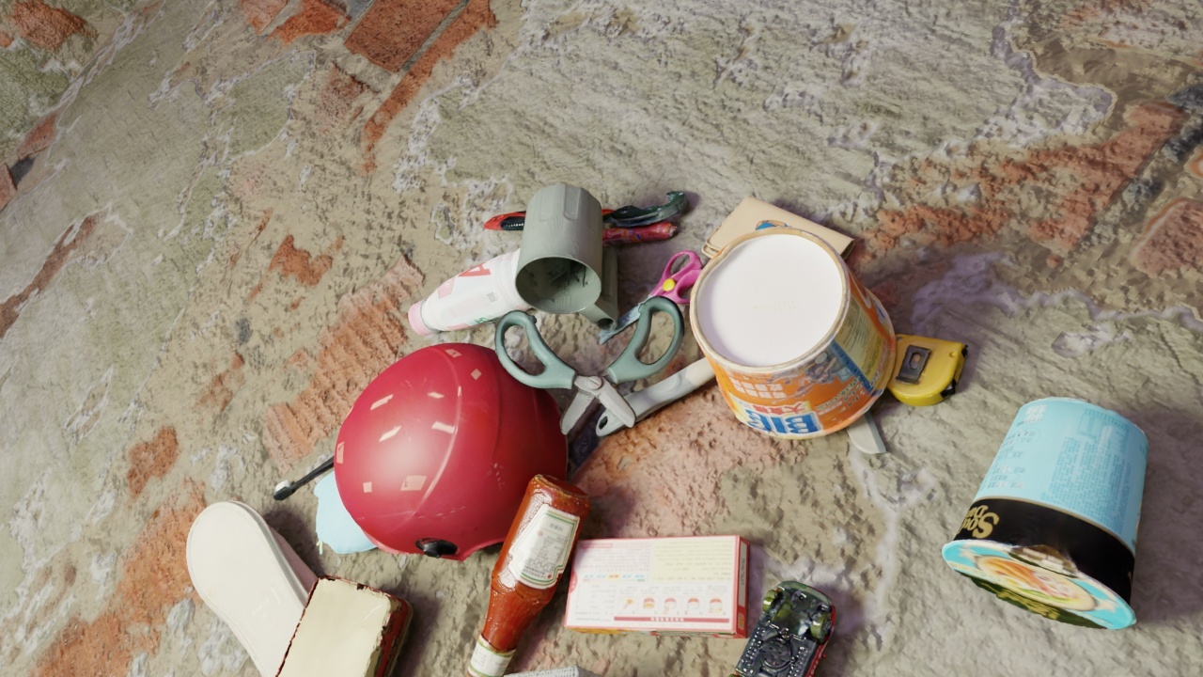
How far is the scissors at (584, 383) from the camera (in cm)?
79.8
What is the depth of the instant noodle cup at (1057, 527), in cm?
55.8
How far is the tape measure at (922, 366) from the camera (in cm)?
68.1
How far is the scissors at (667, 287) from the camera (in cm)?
86.1
